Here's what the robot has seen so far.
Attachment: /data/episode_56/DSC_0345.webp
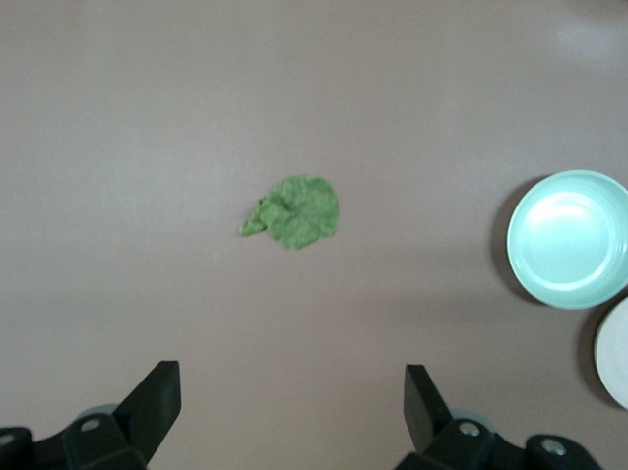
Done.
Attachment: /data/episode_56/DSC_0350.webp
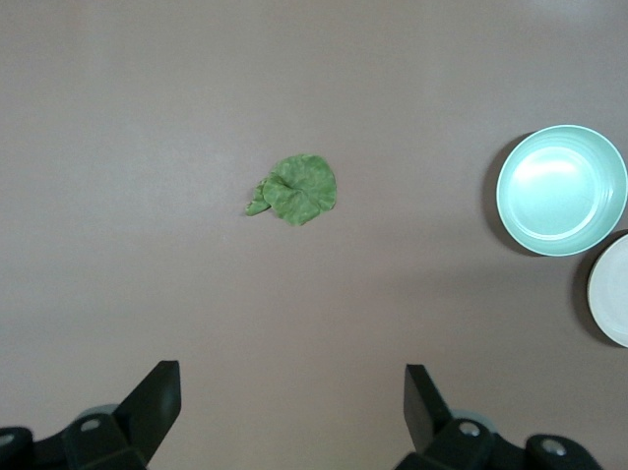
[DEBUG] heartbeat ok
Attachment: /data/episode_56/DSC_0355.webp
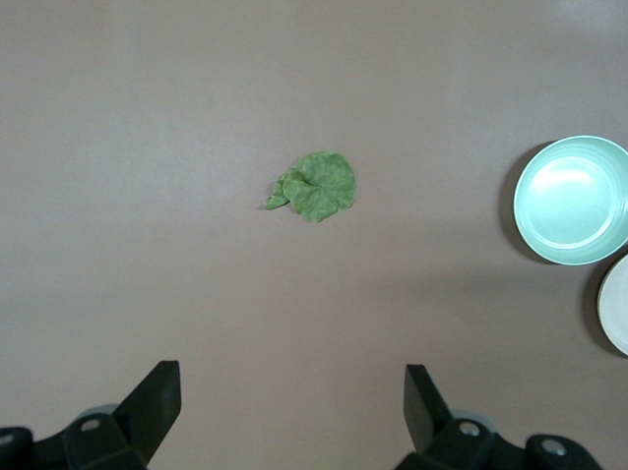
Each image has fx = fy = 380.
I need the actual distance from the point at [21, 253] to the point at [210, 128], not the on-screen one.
Roughly 15.1 inches
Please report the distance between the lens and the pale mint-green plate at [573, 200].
Roughly 23.5 inches
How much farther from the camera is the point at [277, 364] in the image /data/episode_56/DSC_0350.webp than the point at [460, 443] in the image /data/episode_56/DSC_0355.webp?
21.2 inches
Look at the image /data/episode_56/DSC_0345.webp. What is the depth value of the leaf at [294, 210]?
Roughly 22.0 inches
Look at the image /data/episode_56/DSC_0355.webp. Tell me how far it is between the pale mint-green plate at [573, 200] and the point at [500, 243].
Roughly 5.1 inches
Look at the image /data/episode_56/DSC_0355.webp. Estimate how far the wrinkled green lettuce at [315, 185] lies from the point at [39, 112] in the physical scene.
Roughly 17.9 inches
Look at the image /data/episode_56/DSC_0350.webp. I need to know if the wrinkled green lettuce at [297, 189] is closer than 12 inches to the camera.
No
